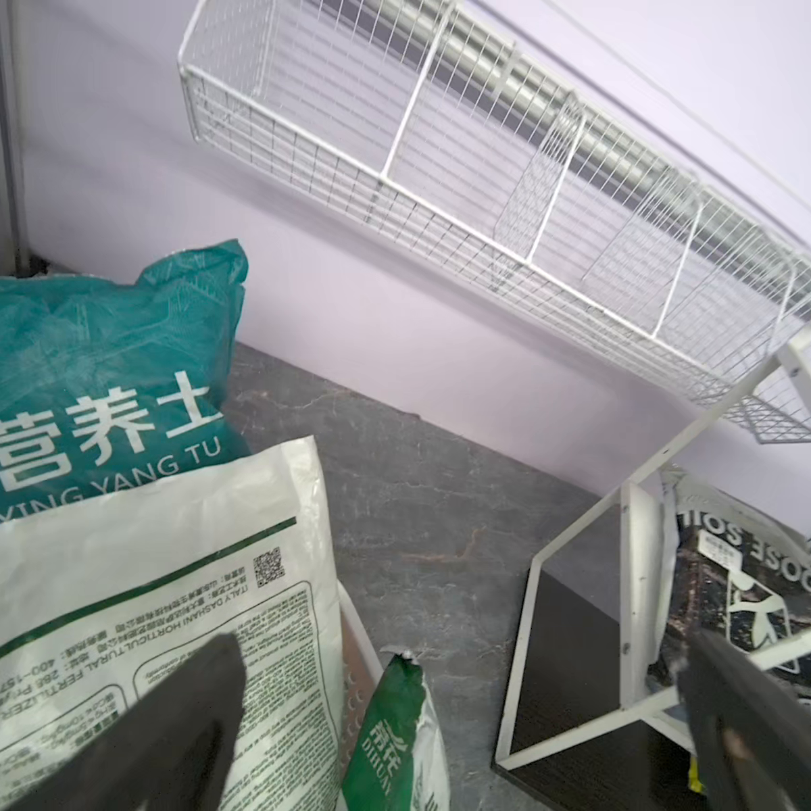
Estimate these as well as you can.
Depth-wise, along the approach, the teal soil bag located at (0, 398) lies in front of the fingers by 4.2 inches.
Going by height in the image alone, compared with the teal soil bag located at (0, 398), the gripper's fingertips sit lower.
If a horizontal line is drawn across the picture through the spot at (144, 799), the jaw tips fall above it.
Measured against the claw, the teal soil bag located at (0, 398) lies left.
